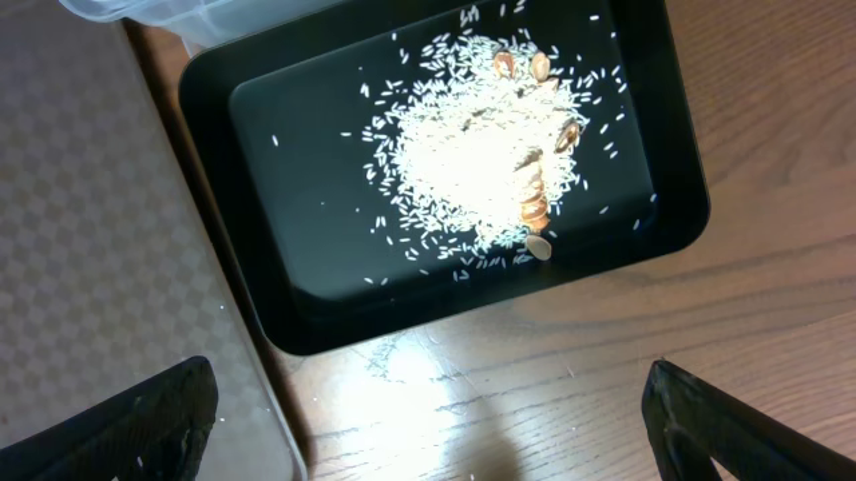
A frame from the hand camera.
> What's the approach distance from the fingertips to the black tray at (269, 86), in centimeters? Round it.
22 cm.
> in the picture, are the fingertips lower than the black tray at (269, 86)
Yes.
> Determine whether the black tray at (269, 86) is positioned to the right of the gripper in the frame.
No.
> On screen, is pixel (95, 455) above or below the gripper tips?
Below.
